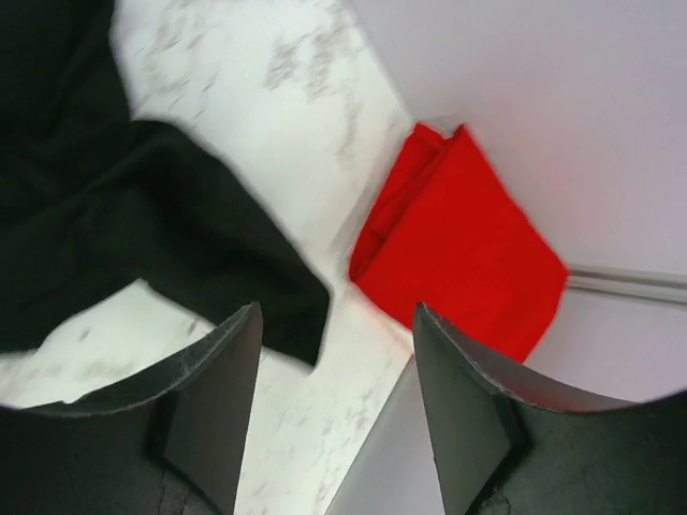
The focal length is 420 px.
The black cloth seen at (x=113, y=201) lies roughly 19.5 cm from the fingertips.
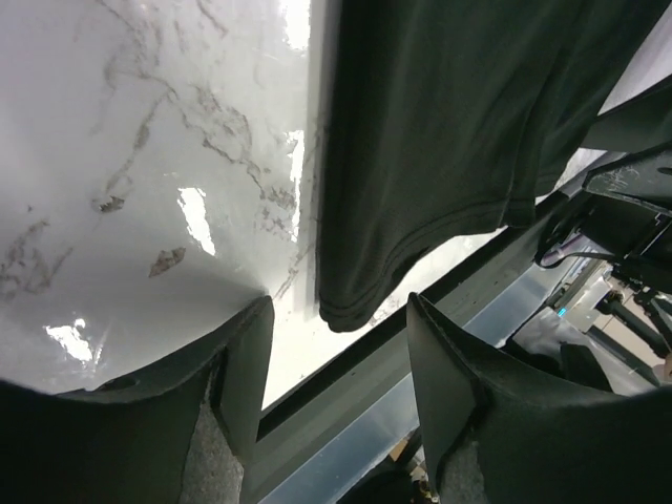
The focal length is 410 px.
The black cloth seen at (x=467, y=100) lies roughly 8.7 cm from the fingertips.
